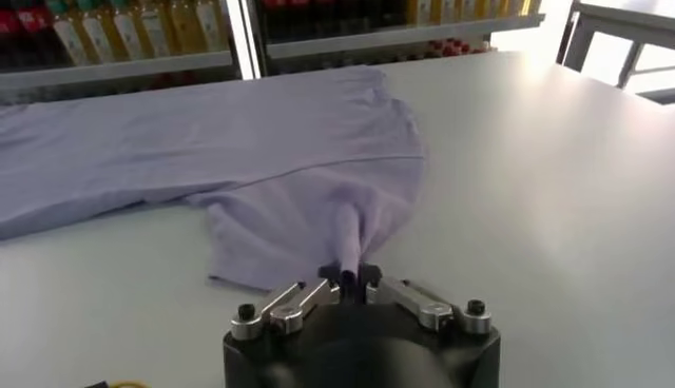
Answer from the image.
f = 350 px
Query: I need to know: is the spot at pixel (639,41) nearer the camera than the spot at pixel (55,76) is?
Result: Yes.
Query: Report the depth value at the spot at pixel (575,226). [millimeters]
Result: About 262 millimeters.
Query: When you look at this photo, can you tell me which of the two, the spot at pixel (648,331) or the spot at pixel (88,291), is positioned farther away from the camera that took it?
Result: The spot at pixel (88,291).
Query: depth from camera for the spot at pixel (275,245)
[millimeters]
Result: About 256 millimeters.
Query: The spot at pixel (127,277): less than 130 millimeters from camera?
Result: No.
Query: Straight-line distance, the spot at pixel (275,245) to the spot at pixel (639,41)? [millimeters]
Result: About 1029 millimeters.
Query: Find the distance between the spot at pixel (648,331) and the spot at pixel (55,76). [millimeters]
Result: About 1320 millimeters.
